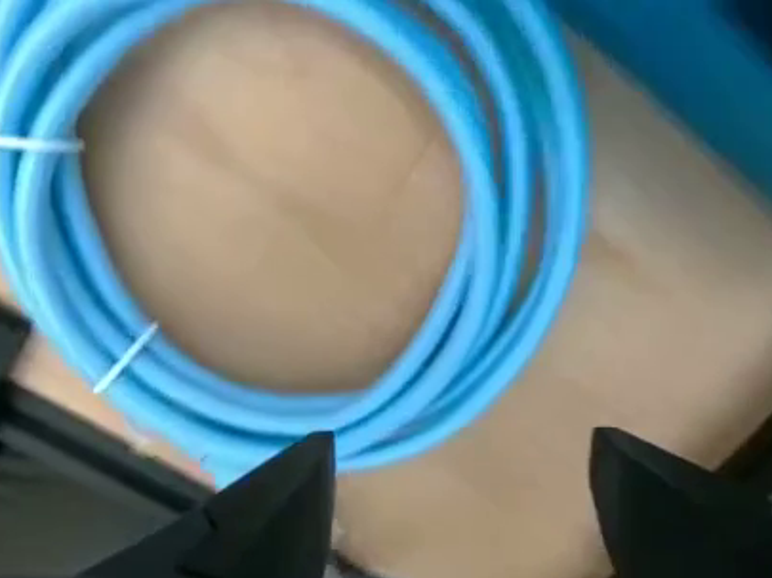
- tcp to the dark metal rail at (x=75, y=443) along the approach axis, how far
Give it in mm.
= 63
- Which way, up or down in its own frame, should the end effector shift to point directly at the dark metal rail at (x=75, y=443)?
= down
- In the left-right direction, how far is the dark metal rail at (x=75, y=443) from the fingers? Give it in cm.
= left: 10.8
